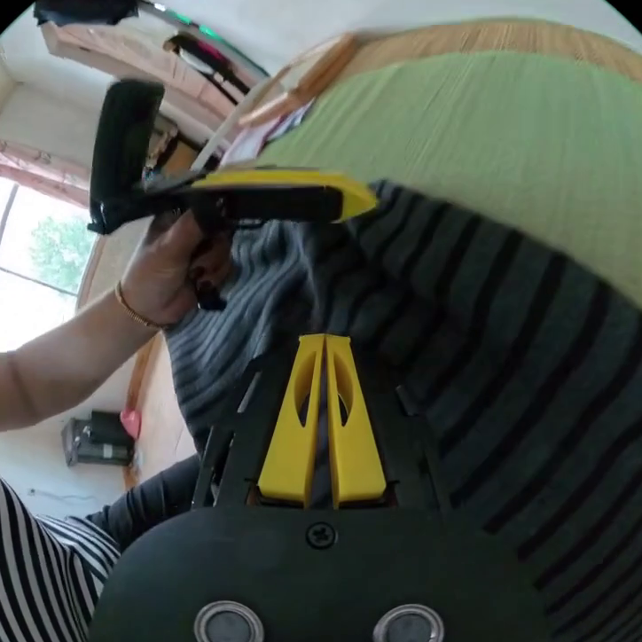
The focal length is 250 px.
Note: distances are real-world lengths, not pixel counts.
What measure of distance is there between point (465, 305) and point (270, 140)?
98.9 centimetres

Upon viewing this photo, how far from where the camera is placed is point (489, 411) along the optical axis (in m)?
0.17

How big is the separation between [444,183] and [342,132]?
372mm

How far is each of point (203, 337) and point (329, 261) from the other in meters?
0.34

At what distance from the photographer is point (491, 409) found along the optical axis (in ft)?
0.54

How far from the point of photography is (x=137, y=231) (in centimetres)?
335.6

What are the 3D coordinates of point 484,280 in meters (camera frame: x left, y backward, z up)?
(-0.141, -0.189, 0.038)

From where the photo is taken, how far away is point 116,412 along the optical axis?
3.82 metres

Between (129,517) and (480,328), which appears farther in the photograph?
(129,517)

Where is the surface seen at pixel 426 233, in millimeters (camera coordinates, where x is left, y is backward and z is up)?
(-110, -246, 94)

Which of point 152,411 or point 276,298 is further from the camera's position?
point 152,411

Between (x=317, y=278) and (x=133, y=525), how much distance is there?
677mm

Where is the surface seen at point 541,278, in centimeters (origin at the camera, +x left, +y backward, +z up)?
(-17.8, -15.6, 3.9)

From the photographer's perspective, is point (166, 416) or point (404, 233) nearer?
point (404, 233)

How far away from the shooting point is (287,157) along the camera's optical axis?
67.6 cm

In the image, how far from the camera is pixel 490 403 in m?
0.17

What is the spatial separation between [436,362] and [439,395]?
0.099 ft

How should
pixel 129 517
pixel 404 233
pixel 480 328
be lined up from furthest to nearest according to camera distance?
pixel 129 517 > pixel 404 233 > pixel 480 328

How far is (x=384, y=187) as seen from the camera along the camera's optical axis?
12.54 inches

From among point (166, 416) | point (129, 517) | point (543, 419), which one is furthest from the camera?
point (166, 416)

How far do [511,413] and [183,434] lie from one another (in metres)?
2.96

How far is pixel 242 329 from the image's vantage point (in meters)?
0.42

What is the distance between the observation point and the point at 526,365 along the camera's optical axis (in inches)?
6.05
